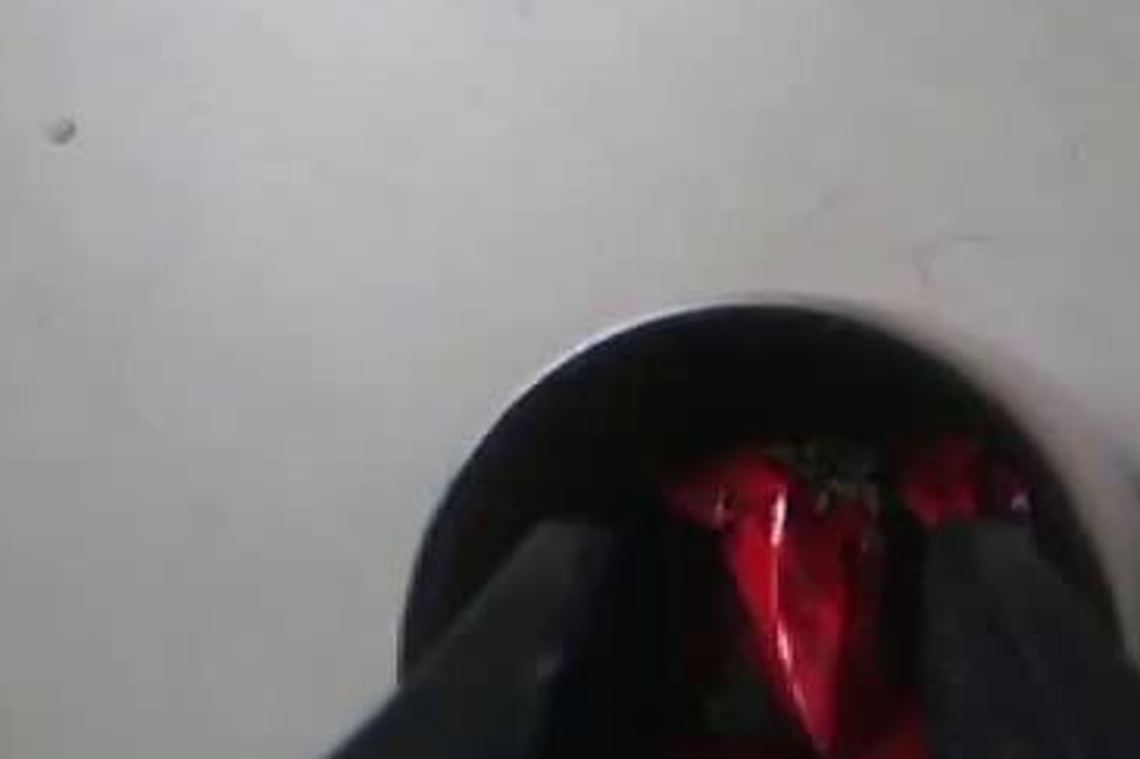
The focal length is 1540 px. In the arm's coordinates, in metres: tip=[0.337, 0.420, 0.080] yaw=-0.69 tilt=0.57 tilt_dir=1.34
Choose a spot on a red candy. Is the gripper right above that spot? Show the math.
Red candy: pixel (816, 601)
Spot straight below the gripper: (876, 587)
Gap right in the image ≈ -0.006 m
Gap up in the image ≈ -0.001 m
Image right, in the arm's axes = (cos(yaw), sin(yaw)) = (cos(-0.69), sin(-0.69)) = (0.771, -0.637)
Image up, in the arm's axes = (-sin(yaw), cos(yaw)) = (0.637, 0.771)
Move = gap right × image right + gap up × image up = -0.006 × (0.771, -0.637) + (-0.001) × (0.637, 0.771) = (-0.005, 0.003) m
New position = tip + move = (0.337, 0.420) + (-0.005, 0.003) = (0.332, 0.423) m
Length of the move = √((-0.005)² + 0.003²) = 0.006 m
Lined up (within 0.02 m)? 0.006 < 0.02, so yes
